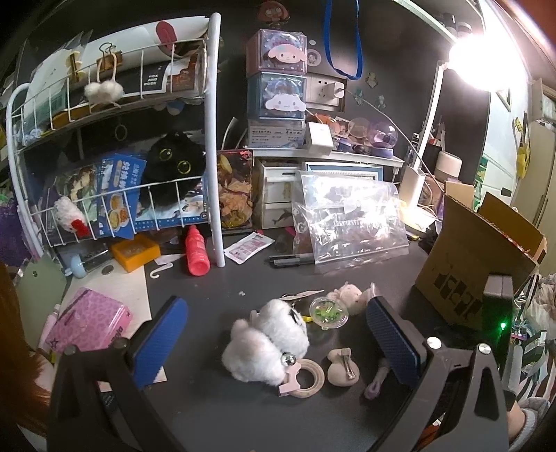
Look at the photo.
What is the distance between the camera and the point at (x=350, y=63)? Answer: 9.0 inches
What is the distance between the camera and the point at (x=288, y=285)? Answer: 11.8 inches
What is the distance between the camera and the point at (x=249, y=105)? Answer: 13.3 inches
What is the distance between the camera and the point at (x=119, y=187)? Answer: 8.8 inches
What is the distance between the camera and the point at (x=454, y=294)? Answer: 8.5 inches
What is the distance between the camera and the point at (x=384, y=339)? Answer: 3.3 inches
